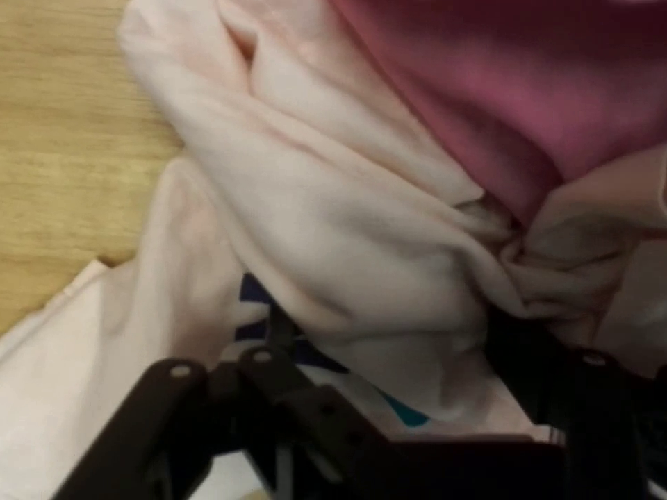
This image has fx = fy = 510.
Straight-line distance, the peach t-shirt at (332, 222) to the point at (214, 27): 5.9 centimetres.
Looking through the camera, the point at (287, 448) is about 9.9 centimetres away.
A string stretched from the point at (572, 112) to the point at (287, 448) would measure 10.2 centimetres.
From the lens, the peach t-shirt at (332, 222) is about 13.3 centimetres away.
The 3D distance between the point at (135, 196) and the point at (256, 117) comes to 6.2 centimetres.
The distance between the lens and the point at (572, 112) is 12.7 centimetres.
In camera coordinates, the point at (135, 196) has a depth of 16.8 centimetres.
